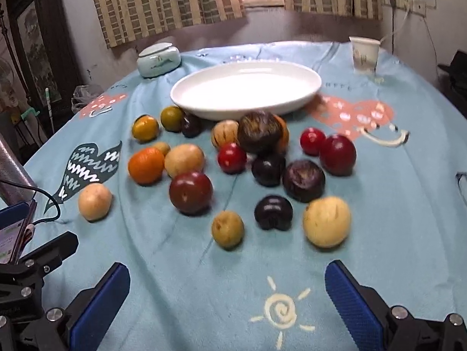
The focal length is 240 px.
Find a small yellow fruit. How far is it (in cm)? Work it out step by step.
Pixel: (226, 228)
Edges: (215, 216), (240, 241)
Size in the image = sqrt((240 - 215)**2 + (241 - 216)**2) = 35 px
Real size ~ 2.7 cm
Depth = focal length * real size / size in the image = 240 * 2.7 / 35 = 18.5 cm
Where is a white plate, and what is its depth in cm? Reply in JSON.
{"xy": [222, 92], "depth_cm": 40.6}
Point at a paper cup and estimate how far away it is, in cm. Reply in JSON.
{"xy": [364, 47], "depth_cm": 36.2}
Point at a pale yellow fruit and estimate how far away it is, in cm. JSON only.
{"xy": [326, 221], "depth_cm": 15.5}
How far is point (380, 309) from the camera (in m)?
0.065
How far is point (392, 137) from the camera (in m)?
0.250
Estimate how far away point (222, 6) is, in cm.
86.9
